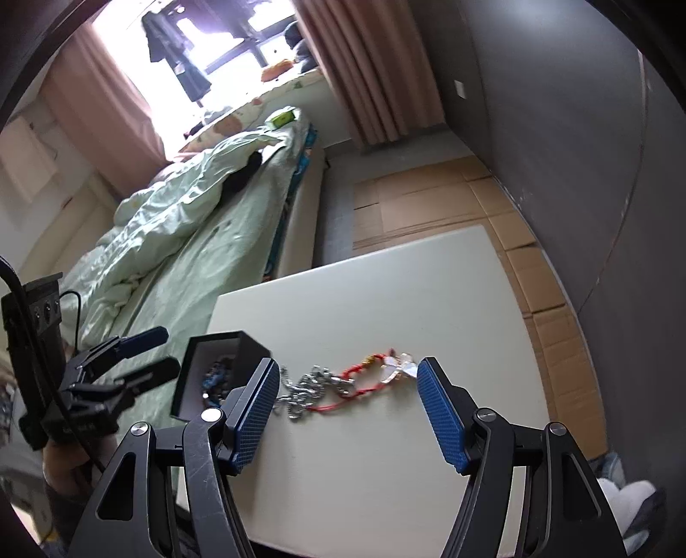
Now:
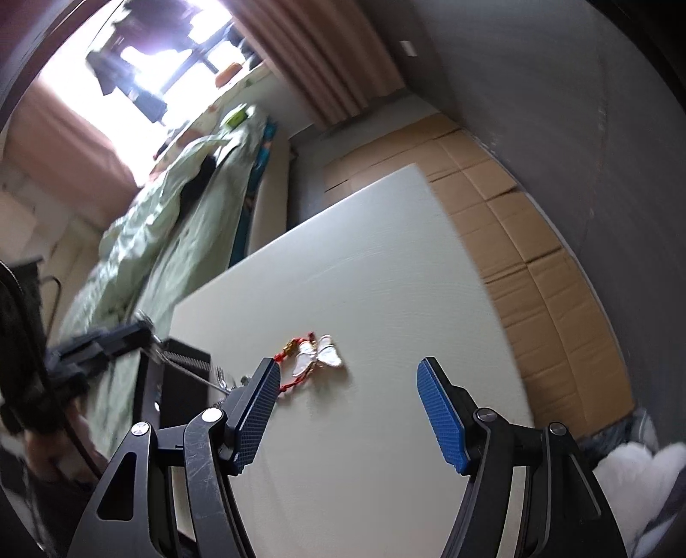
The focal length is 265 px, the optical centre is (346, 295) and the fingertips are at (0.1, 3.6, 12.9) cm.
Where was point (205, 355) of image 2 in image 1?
[265, 350]
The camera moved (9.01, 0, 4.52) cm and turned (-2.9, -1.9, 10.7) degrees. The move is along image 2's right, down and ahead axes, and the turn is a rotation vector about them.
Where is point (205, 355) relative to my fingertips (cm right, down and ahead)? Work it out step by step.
In image 1: (265, 350)
Lens distortion: too large to triangulate
Estimated depth ~ 27.4 cm
Right of the camera ~ -16.5 cm
Down from the camera ~ 7.0 cm
From the fingertips = (right, down, depth) - fingertips = (-16.5, 7.0, 27.4) - (0.1, 3.6, 12.9) = (-16.6, 3.4, 14.5) cm
If I closed now, would that point be between the fingertips? no
